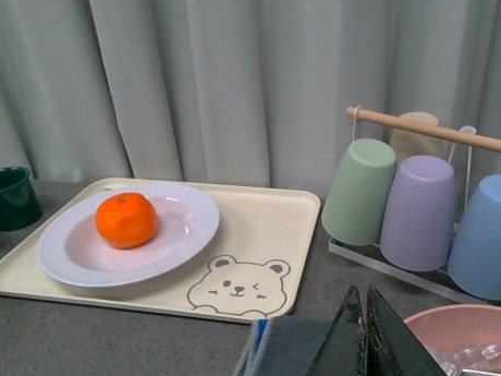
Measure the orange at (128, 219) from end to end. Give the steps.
True span ≈ 7.4 cm
Endpoints: (100, 233), (154, 207)
Span in the image = sqrt((154 - 100)^2 + (233 - 207)^2) = 60 px
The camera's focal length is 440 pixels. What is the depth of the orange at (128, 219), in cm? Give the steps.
Distance = focal length * true span / span in the image = 440 * 7.4 / 60 = 54.3 cm
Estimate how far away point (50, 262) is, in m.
0.506
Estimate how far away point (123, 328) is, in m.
0.468
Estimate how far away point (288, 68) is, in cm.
60.2
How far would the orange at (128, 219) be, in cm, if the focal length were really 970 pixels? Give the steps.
Distance = focal length * true span / span in the image = 970 * 7.4 / 60 = 119.6 cm
